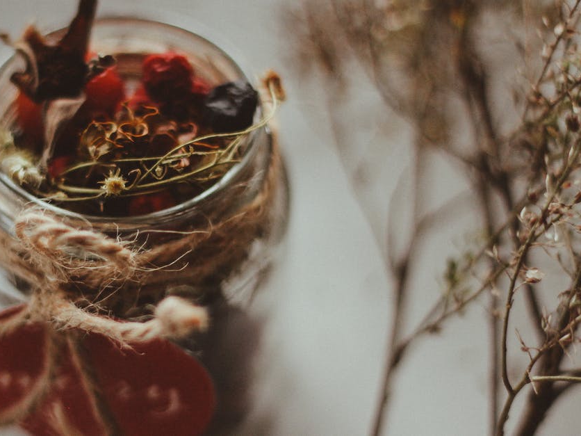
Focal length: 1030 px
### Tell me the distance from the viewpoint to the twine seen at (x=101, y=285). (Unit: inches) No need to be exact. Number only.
9

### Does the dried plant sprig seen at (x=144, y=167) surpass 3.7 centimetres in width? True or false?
false

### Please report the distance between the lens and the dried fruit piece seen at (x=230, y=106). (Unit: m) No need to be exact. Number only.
0.23

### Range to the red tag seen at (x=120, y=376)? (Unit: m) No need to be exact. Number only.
0.24

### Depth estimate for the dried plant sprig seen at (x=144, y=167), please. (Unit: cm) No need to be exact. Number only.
22

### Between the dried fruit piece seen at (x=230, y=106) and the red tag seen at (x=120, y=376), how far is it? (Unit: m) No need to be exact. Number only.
0.07

